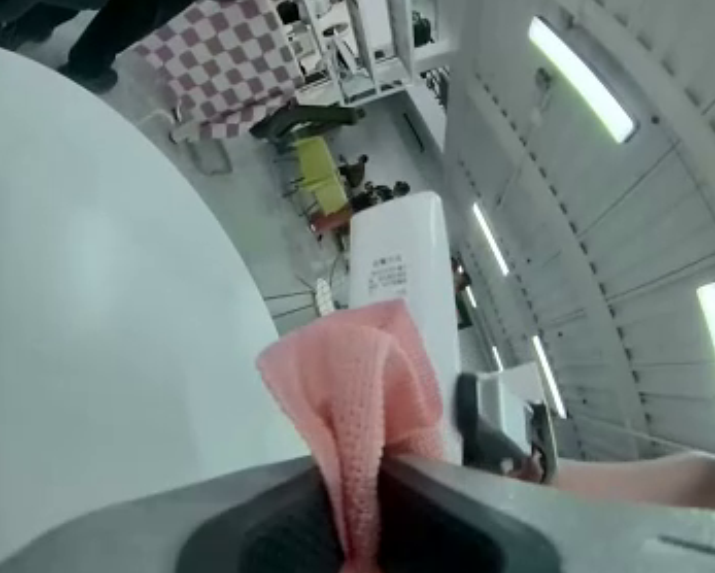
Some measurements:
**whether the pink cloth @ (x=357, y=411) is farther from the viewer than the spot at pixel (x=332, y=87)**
Nope.

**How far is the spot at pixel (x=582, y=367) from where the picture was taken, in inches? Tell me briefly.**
Looking through the camera, the spot at pixel (x=582, y=367) is about 131.6 in away.

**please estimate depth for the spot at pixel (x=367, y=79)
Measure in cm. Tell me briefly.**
The spot at pixel (x=367, y=79) lies at roughly 329.6 cm from the camera.

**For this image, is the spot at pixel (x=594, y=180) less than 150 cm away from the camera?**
Nope.

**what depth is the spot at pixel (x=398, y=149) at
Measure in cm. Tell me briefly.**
In this image, the depth of the spot at pixel (x=398, y=149) is roughly 442.1 cm.

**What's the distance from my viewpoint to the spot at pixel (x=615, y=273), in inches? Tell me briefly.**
Along the camera's viewing axis, the spot at pixel (x=615, y=273) is 96.0 in out.

